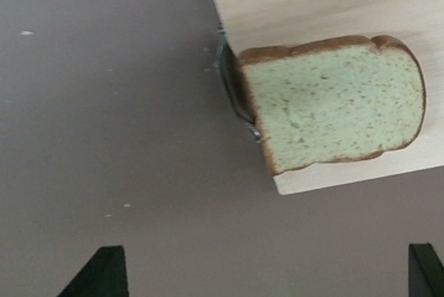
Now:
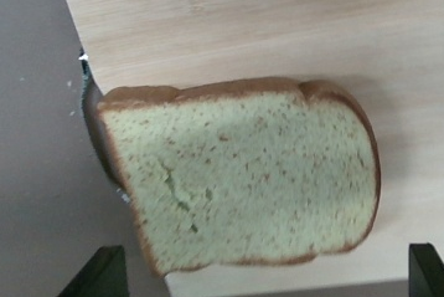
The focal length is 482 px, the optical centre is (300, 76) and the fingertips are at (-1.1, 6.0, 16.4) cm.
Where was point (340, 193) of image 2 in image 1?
[400, 108]
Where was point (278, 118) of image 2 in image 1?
[360, 62]
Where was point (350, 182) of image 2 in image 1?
[406, 100]
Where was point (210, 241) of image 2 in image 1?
[312, 148]
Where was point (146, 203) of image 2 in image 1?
[270, 125]
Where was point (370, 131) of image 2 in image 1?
[418, 66]
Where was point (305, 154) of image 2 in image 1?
[377, 84]
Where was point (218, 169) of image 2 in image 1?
[320, 98]
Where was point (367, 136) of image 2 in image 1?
[417, 69]
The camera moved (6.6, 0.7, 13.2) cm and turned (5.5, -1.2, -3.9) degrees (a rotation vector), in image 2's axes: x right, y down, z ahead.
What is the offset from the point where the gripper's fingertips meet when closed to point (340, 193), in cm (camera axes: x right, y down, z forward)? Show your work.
In image 1: (400, 108)
Lens distortion: small
With the camera's turn undone = (400, 108) rotated by (-5.5, 1.2, 3.9) degrees = (408, 162)
Shift in x = 408 − 340 = 68 px
Pixels from centre = 408 − 300 = 108 px
Depth = (focal length × move right − pixels from centre × move ahead) / shift = (482 × 6.6 − 108 × 13.2) / 68 = (3181.2 − 1425.6) / 68 = 1755.6 / 68 = 25.8 cm
Right of the camera = (x − centre x) × depth / focal length = (340 − 300) × 25.8 / 482 = 2.1 cm
Down from the camera = (y − centre y) × depth / focal length = (193 − 76) × 25.8 / 482 = 6.3 cm
Offset = (right, down, depth) − fingertips = (2.1, 6.3, 25.8) − (-1.1, 6.0, 16.4) = (3.2, 0.3, 9.4) cm
Is that point where the fingertips would close? no
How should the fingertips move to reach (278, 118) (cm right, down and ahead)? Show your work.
In image 1: (360, 62)
Lens distortion: small
With the camera's turn undone = (360, 62) rotated by (-5.5, 1.2, 3.9) degrees = (370, 113)
Shift in x = 370 − 278 = 92 px
Pixels from centre = 370 − 300 = 70 px
Depth = (focal length × move right − pixels from centre × move ahead) / shift = (482 × 6.6 − 70 × 13.2) / 92 = (3181.2 − 924) / 92 = 2257.2 / 92 = 24.5 cm
Right of the camera = (x − centre x) × depth / focal length = (278 − 300) × 24.5 / 482 = -1.1 cm
Down from the camera = (y − centre y) × depth / focal length = (118 − 76) × 24.5 / 482 = 2.1 cm
Offset = (right, down, depth) − fingertips = (-1.1, 2.1, 24.5) − (-1.1, 6.0, 16.4) = (0.0, -3.9, 8.1) cm
Is that point where the fingertips would close? no
